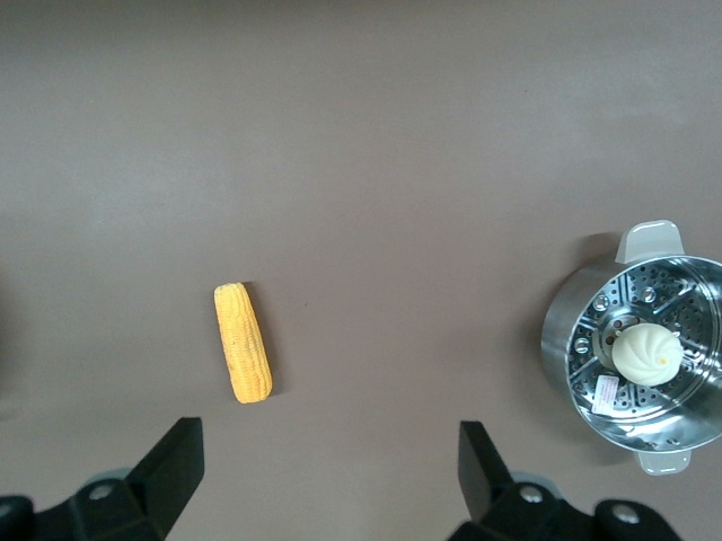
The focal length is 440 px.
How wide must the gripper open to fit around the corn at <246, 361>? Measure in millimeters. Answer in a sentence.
My estimate is 46mm.

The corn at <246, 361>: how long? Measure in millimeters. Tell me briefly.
About 153mm.

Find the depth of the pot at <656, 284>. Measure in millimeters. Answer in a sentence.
I'd estimate 559mm.

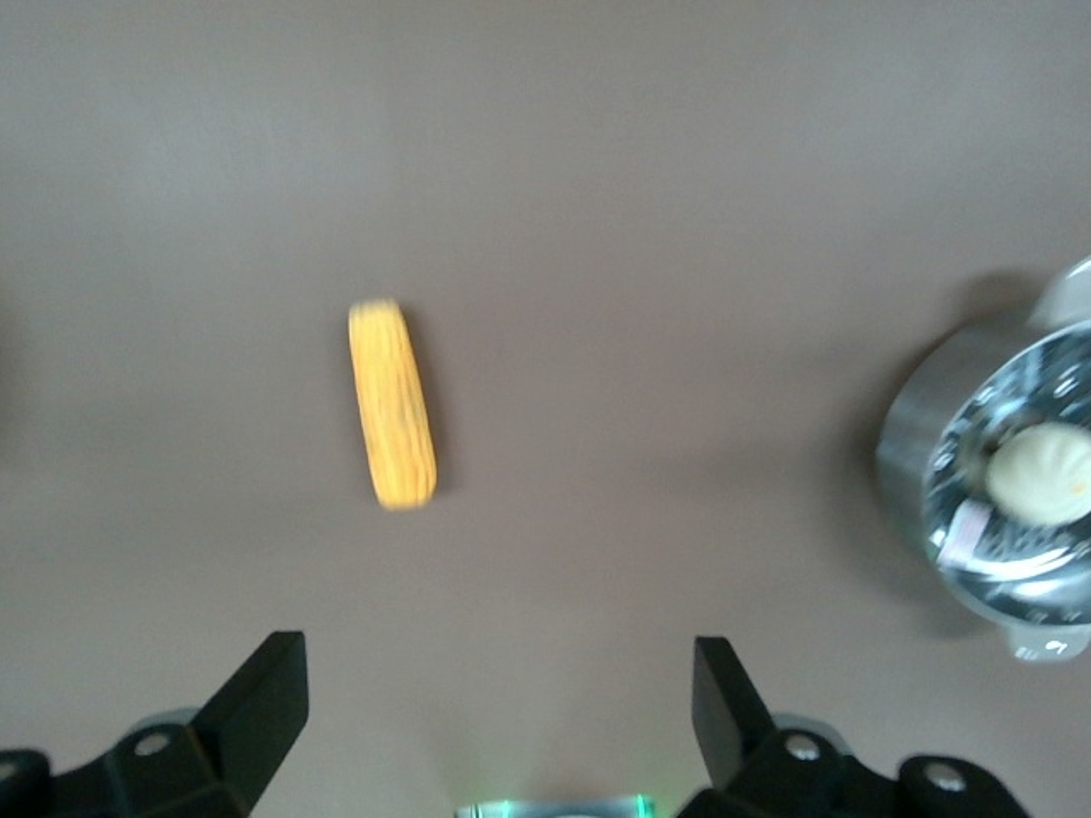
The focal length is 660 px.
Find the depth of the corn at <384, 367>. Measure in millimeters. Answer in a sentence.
I'd estimate 477mm.

